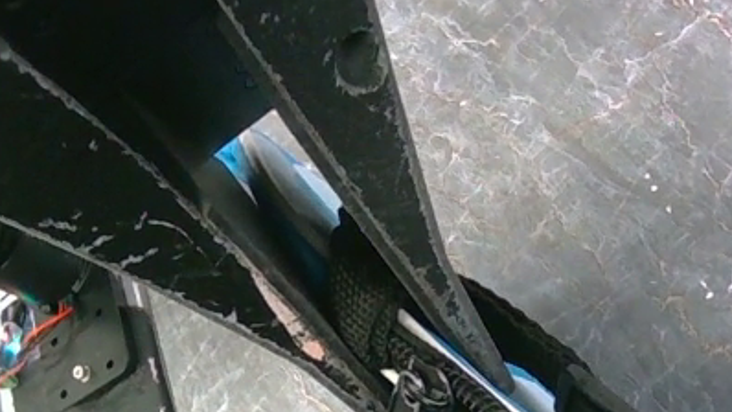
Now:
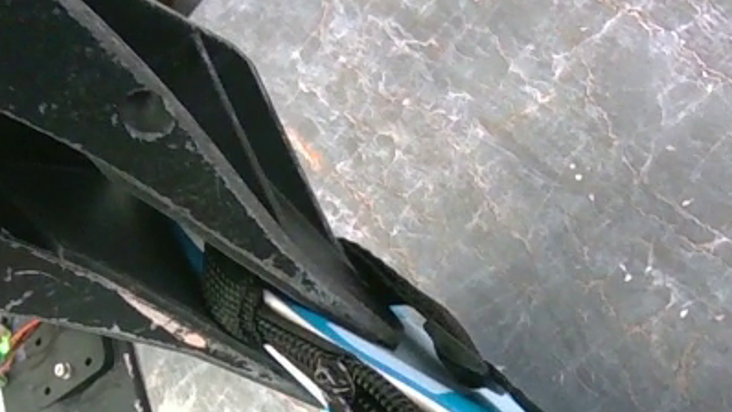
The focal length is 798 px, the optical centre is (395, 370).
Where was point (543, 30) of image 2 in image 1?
[614, 34]
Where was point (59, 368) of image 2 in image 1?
[78, 371]
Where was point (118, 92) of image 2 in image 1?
[343, 26]
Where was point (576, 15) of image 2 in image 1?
[651, 20]
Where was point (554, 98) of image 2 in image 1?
[627, 105]
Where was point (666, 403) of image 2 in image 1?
out of view
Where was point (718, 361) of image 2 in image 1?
out of view
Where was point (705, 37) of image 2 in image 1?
out of view
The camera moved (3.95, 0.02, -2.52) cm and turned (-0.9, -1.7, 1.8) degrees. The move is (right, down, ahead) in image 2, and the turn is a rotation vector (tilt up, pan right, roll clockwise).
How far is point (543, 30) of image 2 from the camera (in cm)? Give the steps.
In image 1: (614, 34)
Lens distortion: small
Without the rotation = (614, 34) rotated by (0.9, 1.7, -1.8) degrees = (630, 9)
Parallax in x = 630 - 543 = 87 px
Pixels from centre = 630 - 395 = 235 px
Depth = (focal length * move right - pixels from centre * move ahead) / parallax = (798 * 3.95 - 235 * (-2.52)) / 87 = (3152.1 - (-592.2)) / 87 = 3744.3 / 87 = 43.0 cm
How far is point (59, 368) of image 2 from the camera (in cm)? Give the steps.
In image 1: (78, 371)
Lens distortion: small
Without the rotation = (78, 371) rotated by (0.9, 1.7, -1.8) degrees = (105, 368)
Parallax in x = 105 - 59 = 46 px
Pixels from centre = 105 - 395 = -290 px
Depth = (focal length * move right - pixels from centre * move ahead) / parallax = (798 * 3.95 - (-290) * (-2.52)) / 46 = (3152.1 - 730.8) / 46 = 2421.3 / 46 = 52.6 cm
